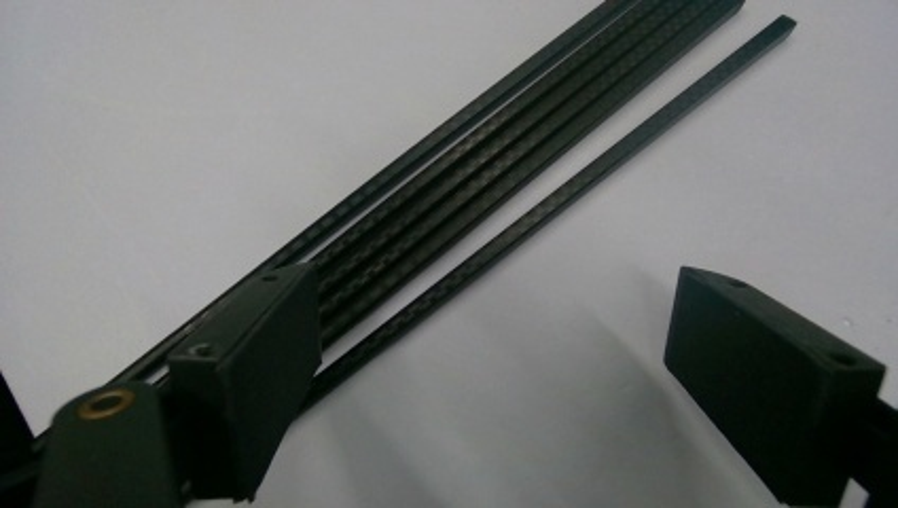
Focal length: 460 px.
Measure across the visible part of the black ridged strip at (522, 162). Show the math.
True size ≈ 1.0 cm
Endpoints: (512, 150), (534, 176)
Apparent size = √((534 - 512)² + (176 - 150)²) = 34 px
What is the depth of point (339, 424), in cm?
10.5
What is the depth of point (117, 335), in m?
0.115
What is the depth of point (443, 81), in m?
0.150
